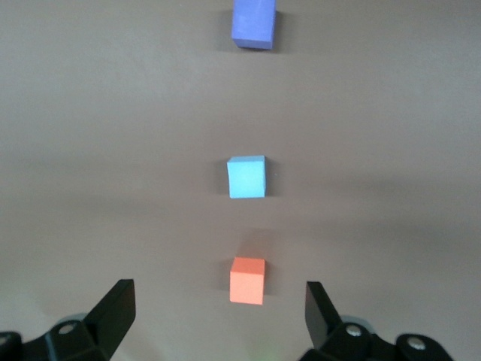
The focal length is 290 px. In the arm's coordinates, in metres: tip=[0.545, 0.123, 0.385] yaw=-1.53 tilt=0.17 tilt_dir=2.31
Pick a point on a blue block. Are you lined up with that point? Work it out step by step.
Blue block: pixel (246, 176)
Going straight down, the gripper lands at: (259, 174)
Offset right in the picture ~ -0.020 m
Offset up in the picture ~ -0.005 m
Picture right, in the arm's axes = (cos(yaw), sin(yaw)) = (cos(-1.53), sin(-1.53)) = (0.041, -0.999)
Picture up, in the arm's axes = (-sin(yaw), cos(yaw)) = (0.999, 0.041)
Move = offset right * picture right + offset up * picture up = -0.020 * (0.041, -0.999) + (-0.005) * (0.999, 0.041) = (-0.006, 0.020) m
Target = tip + move = (0.545, 0.123) + (-0.006, 0.020) = (0.539, 0.143) m
Distance to move = sqrt((-0.006)**2 + 0.020**2) = 0.021 m
Lined up (within 0.02 m)? 0.021 >= 0.02, so no
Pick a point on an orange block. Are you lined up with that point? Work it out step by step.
Orange block: pixel (248, 280)
Going straight down, the gripper lands at: (259, 174)
Offset right in the picture ~ -0.020 m
Offset up in the picture ~ -0.201 m
Picture right, in the arm's axes = (cos(yaw), sin(yaw)) = (cos(-1.53), sin(-1.53)) = (0.041, -0.999)
Picture up, in the arm's axes = (-sin(yaw), cos(yaw)) = (0.999, 0.041)
Move = offset right * picture right + offset up * picture up = -0.020 * (0.041, -0.999) + (-0.201) * (0.999, 0.041) = (-0.202, 0.012) m
Target = tip + move = (0.545, 0.123) + (-0.202, 0.012) = (0.343, 0.135) m
Distance to move = sqrt((-0.202)**2 + 0.012**2) = 0.202 m
Lined up (within 0.02 m)? 0.202 >= 0.02, so no
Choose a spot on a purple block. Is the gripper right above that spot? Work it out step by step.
Purple block: pixel (254, 23)
Going straight down, the gripper lands at: (259, 174)
Offset right in the picture ~ -0.007 m
Offset up in the picture ~ 0.226 m
Picture right, in the arm's axes = (cos(yaw), sin(yaw)) = (cos(-1.53), sin(-1.53)) = (0.041, -0.999)
Picture up, in the arm's axes = (-sin(yaw), cos(yaw)) = (0.999, 0.041)
Move = offset right * picture right + offset up * picture up = -0.007 * (0.041, -0.999) + 0.226 * (0.999, 0.041) = (0.225, 0.016) m
Target = tip + move = (0.545, 0.123) + (0.225, 0.016) = (0.770, 0.139) m
Distance to move = sqrt(0.225**2 + 0.016**2) = 0.226 m
Lined up (within 0.02 m)? 0.226 >= 0.02, so no
